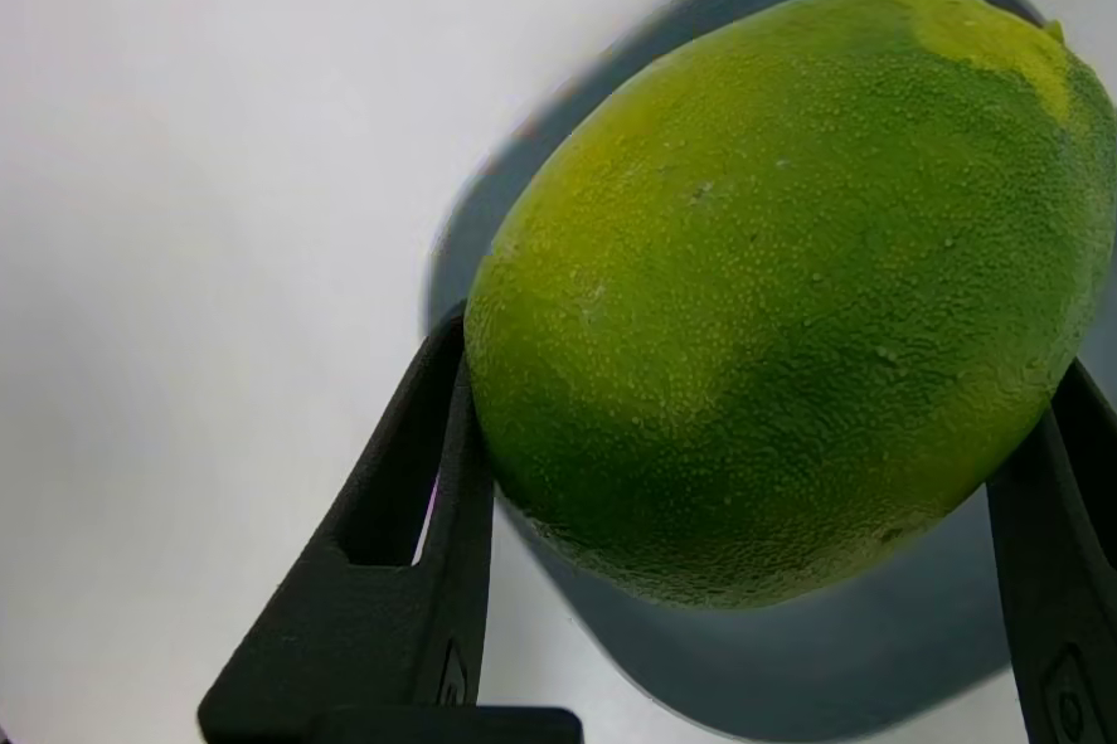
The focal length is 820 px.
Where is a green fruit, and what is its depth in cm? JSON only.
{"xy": [788, 281], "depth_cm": 7.7}
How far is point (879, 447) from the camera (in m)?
0.08
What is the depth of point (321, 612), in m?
0.07
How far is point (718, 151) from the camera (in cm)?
8.0
